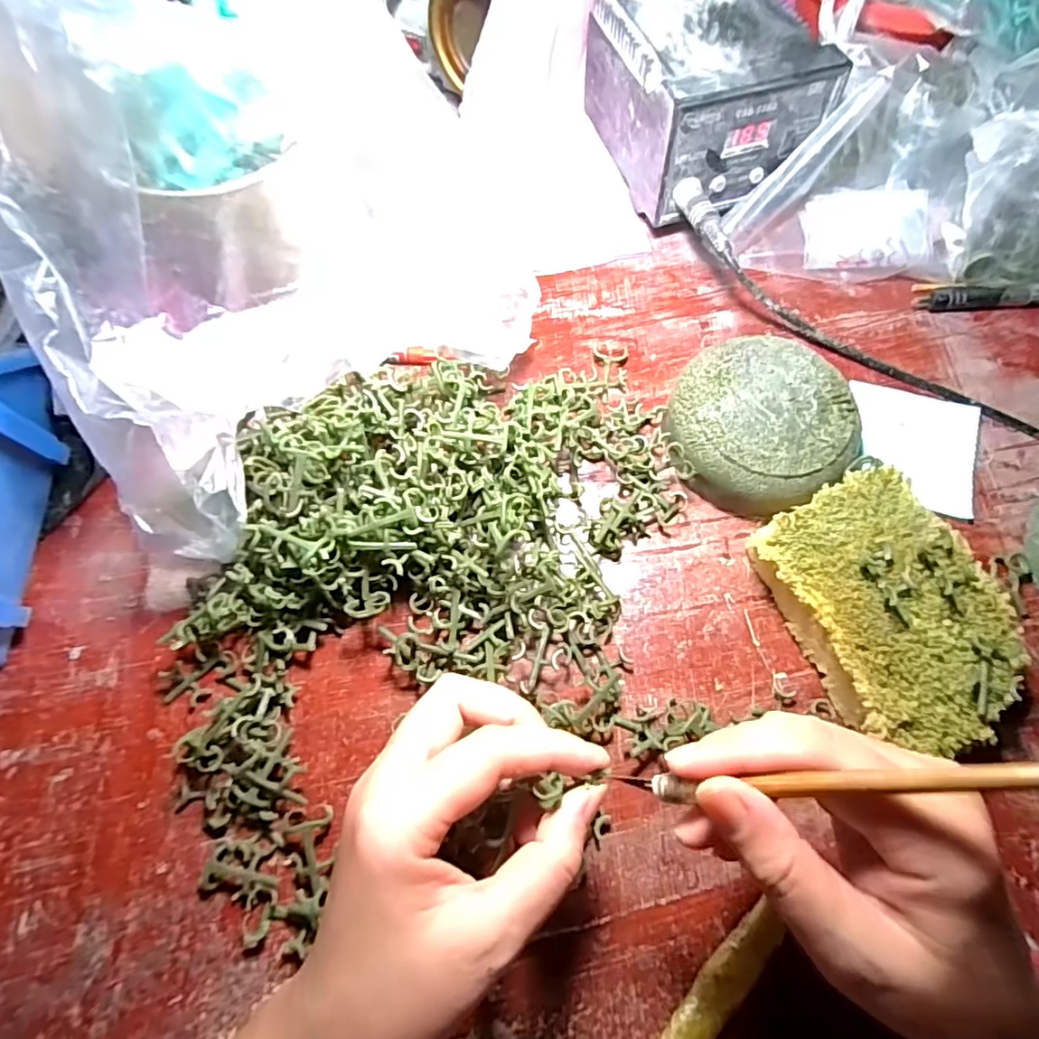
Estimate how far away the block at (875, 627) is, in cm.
29.4
